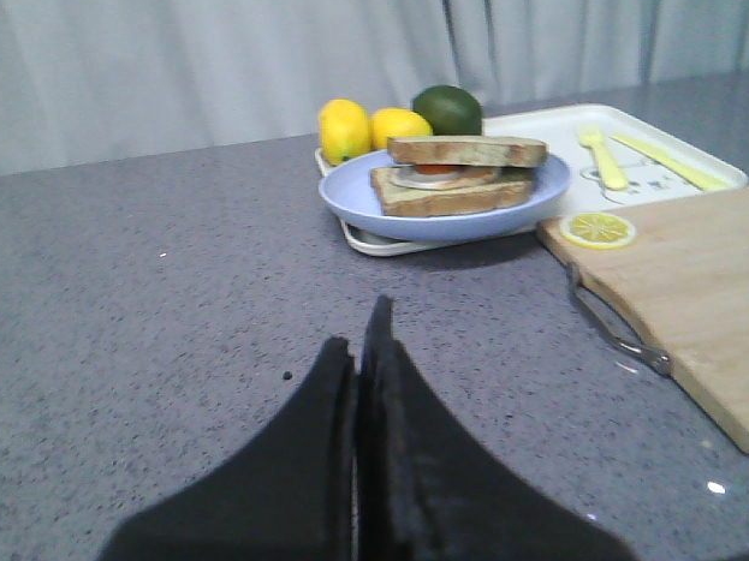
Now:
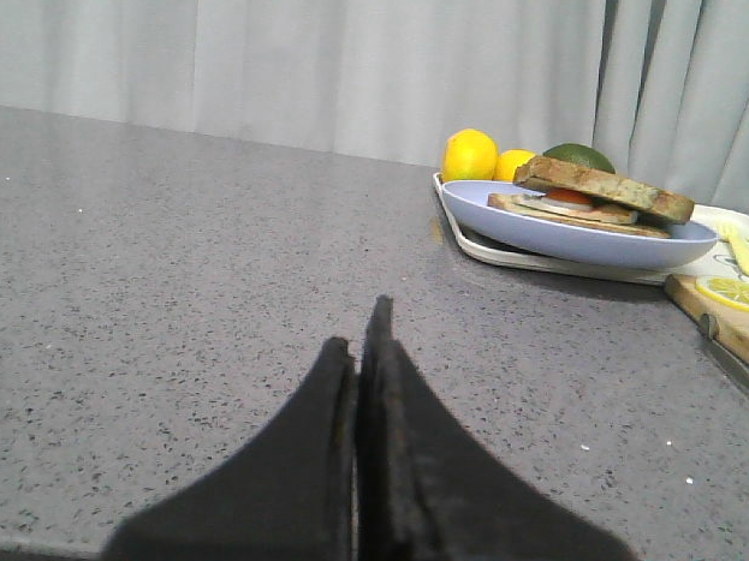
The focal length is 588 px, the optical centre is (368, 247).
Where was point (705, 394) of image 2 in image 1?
[572, 354]
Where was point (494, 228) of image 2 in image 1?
[377, 229]
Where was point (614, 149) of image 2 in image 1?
[479, 70]
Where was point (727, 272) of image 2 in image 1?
[592, 191]
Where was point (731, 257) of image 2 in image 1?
[595, 169]
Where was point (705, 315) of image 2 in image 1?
[569, 264]
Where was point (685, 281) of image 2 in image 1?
[551, 227]
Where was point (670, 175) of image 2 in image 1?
[537, 78]
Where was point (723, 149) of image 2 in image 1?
[578, 39]
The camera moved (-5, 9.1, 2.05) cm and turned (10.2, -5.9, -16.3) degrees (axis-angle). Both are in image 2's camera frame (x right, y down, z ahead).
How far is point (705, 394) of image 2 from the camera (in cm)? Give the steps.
In image 1: (572, 354)
Lens distortion: small
Without the rotation = (572, 354) rotated by (-10.2, 5.9, 16.3) degrees = (598, 542)
Shift in y = 542 - 394 = 148 px
Pixels from centre = 542 - 247 = 295 px
Depth = (focal length * move down - pixels from centre * move ahead) / shift = (588 * 9.1 - 295 * 2.05) / 148 = (5350.8 - 604.75) / 148 = 4746.05 / 148 = 32.1 cm
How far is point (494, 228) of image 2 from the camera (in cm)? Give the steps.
In image 1: (377, 229)
Lens distortion: small
Without the rotation = (377, 229) rotated by (-10.2, 5.9, 16.3) degrees = (427, 345)
Shift in y = 345 - 228 = 117 px
Pixels from centre = 345 - 247 = 98 px
Depth = (focal length * move down - pixels from centre * move ahead) / shift = (588 * 9.1 - 98 * 2.05) / 117 = (5350.8 - 200.9) / 117 = 5149.9 / 117 = 44.0 cm
